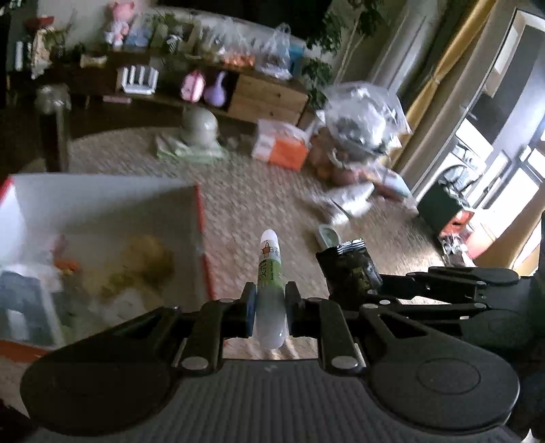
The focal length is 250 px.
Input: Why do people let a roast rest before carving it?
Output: Resting lets the juices settle back into the meat, so less runs out when it's cut.
Input: How far does the camera sit from the spot at [111, 261] in mm?
Output: 277
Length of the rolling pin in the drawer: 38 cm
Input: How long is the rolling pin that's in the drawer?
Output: The rolling pin is 38 cm long.
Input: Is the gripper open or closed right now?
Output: It looks mostly closed, with its black fingers around a slim white item with a green label.
Input: Checking: how far is the packet near [349, 269] from my camera right now in mm?
Output: 185
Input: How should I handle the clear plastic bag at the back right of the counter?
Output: Lift it gently from the top and support it underneath so the thin plastic doesn't tear.
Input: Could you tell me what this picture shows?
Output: A black gripper is in front of a cluttered speckled counter, with an open white-lined box with red edges on the left, and plastic bags, bottles and other items around the back.
Input: In this picture, how far from the camera is the open red box near [200, 239] in mm?
Output: 264
